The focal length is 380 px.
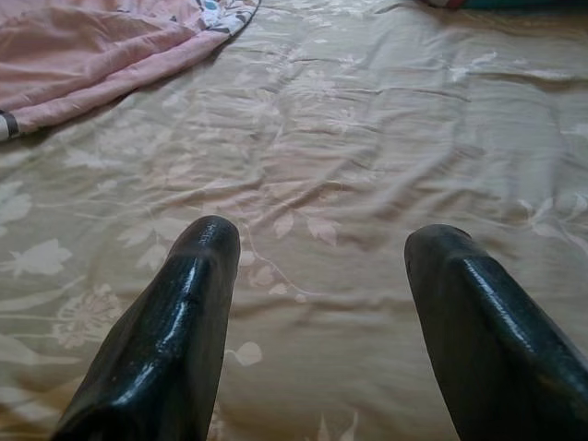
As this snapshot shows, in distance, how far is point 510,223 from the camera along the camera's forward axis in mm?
400

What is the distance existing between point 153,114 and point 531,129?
0.54 metres

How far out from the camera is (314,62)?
638 millimetres

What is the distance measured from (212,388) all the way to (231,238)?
0.120 ft

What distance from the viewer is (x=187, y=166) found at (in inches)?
17.65

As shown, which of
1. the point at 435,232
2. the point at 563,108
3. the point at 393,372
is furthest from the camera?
the point at 563,108

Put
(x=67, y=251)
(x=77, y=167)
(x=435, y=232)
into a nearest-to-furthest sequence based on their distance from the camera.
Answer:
1. (x=435, y=232)
2. (x=67, y=251)
3. (x=77, y=167)

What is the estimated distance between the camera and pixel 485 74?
0.63 metres

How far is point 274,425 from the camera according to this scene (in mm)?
278

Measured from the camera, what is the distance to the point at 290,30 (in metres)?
0.71

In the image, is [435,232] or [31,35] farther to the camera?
[31,35]

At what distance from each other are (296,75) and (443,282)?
0.59m

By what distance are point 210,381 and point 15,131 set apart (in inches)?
20.25

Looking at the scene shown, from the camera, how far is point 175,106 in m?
0.53

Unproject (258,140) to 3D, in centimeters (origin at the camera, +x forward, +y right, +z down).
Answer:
(48.9, -4.8, -10.5)

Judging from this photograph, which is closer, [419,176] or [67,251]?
[67,251]

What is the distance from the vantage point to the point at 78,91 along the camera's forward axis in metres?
0.51

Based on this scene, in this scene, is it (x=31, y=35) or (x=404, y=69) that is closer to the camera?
(x=31, y=35)

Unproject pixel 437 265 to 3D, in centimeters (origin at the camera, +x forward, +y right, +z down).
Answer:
(8.3, 3.2, 1.0)

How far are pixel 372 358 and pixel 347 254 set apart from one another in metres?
0.10

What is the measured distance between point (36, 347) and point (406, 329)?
31.1cm

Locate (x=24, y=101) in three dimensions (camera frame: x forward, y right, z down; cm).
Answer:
(47.7, -35.0, -15.5)

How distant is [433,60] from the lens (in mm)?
658
